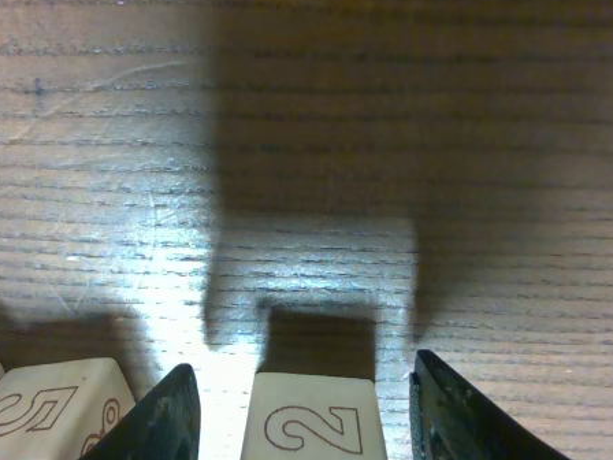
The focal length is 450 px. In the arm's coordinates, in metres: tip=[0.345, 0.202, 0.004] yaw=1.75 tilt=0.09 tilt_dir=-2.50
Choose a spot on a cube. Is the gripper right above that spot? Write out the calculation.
Cube: pixel (315, 433)
Going straight down, the gripper lands at: (292, 397)
Gap right in the image ≈ 0.005 m
Gap up in the image ≈ -0.003 m
Image right, in the arm's axes = (cos(yaw), sin(yaw)) = (cos(1.75), sin(1.75)) = (-0.178, 0.984)
Image up, in the arm's axes = (-sin(yaw), cos(yaw)) = (-0.984, -0.178)
Move = gap right × image right + gap up × image up = 0.005 × (-0.178, 0.984) + (-0.003) × (-0.984, -0.178) = (0.002, 0.005) m
New position = tip + move = (0.345, 0.202) + (0.002, 0.005) = (0.347, 0.207) m
Distance to move = √(0.002² + 0.005²) = 0.005 m
Lined up (within 0.02 m)? 0.005 < 0.02, so yes
